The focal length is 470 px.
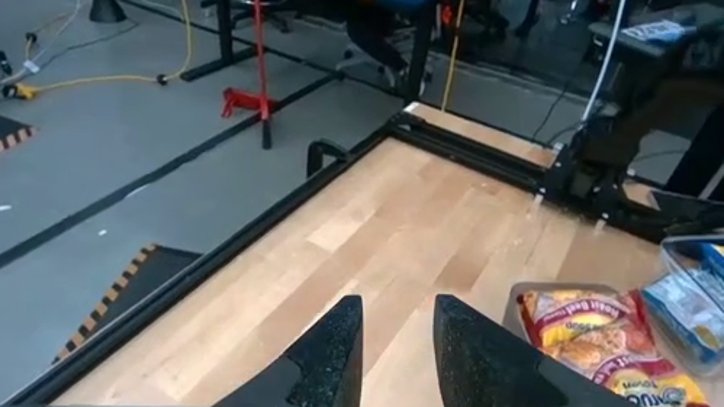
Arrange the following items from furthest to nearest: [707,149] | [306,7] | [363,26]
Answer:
[306,7]
[363,26]
[707,149]

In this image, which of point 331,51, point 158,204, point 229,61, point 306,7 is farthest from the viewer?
point 306,7

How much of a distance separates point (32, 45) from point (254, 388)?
3.730m

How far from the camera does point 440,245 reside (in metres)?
0.705

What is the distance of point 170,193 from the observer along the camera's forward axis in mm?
2036

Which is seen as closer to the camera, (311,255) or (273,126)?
(311,255)

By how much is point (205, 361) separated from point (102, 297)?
128.0cm

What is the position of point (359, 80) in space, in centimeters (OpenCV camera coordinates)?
(-2.2, -80.7, 314.1)

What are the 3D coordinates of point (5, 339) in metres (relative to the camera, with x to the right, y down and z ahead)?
(-1.109, 0.422, 1.398)

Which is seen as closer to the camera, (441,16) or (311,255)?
(311,255)

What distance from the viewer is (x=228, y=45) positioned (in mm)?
3045

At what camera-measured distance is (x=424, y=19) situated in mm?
2125

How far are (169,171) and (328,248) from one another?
1.724 m

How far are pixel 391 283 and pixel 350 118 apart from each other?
7.150 ft

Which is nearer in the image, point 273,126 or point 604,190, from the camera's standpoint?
point 604,190

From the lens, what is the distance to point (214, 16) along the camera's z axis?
3.642 m

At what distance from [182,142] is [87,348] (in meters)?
2.015

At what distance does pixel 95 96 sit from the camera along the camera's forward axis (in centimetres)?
261.6

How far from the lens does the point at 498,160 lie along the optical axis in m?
0.892

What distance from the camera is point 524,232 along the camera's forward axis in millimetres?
751

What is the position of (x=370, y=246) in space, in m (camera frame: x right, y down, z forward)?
(0.012, 0.064, 0.684)

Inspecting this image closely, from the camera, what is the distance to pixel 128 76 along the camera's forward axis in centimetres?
281.4

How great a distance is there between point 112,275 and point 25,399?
133.4cm
